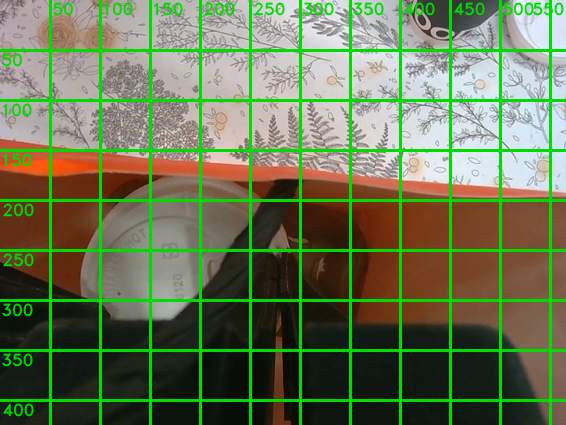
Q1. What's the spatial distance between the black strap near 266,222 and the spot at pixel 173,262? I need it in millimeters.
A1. Around 40 millimeters

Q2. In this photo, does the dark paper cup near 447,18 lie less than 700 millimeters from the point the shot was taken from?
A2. Yes

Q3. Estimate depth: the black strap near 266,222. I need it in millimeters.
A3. Around 129 millimeters

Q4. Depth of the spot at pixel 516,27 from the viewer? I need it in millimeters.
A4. Around 302 millimeters

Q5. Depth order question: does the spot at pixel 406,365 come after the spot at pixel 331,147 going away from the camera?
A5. No

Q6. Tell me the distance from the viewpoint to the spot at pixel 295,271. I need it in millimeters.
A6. Around 119 millimeters

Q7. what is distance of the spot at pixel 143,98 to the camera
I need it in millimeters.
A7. Around 326 millimeters

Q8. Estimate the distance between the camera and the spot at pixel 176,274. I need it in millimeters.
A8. Around 134 millimeters

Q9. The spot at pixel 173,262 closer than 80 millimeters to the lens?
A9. No

